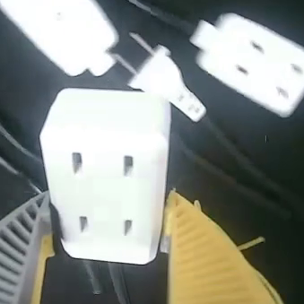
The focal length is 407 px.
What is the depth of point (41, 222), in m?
0.113
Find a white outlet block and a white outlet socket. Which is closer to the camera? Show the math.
White outlet block: at (105, 181), depth ≈ 11.3 cm
White outlet socket: at (257, 65), depth ≈ 18.5 cm
Compare the depths: 11.3 < 18.5
Closer: white outlet block
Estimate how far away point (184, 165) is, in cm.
21.1
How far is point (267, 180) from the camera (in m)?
0.215
